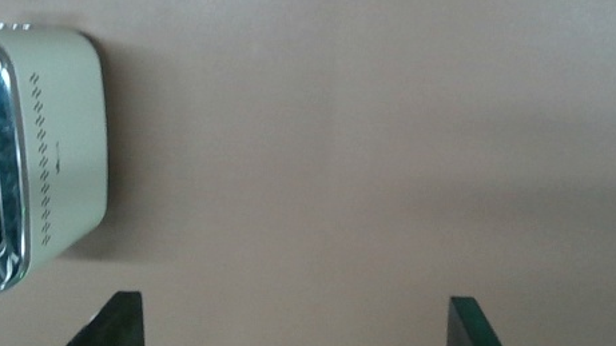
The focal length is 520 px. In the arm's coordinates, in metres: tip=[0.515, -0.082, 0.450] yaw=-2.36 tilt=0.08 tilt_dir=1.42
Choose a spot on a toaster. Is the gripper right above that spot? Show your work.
Toaster: at (2, 132)
Going straight down, the gripper lands at: (343, 129)
Gap right in the picture ~ -0.295 m
Gap up in the picture ~ 0.025 m
Picture right, in the arm's axes = (cos(yaw), sin(yaw)) = (cos(-2.36), sin(-2.36)) = (-0.710, -0.704)
Picture up, in the arm's axes = (-sin(yaw), cos(yaw)) = (0.704, -0.710)
Move = gap right * picture right + gap up * picture up = -0.295 * (-0.710, -0.704) + 0.025 * (0.704, -0.710) = (0.227, 0.190) m
Goal = tip + move = (0.515, -0.082) + (0.227, 0.190) = (0.742, 0.108) m
Length of the move = sqrt(0.227**2 + 0.190**2) = 0.296 m
Lined up (within 0.02 m)? 0.296 >= 0.02, so no
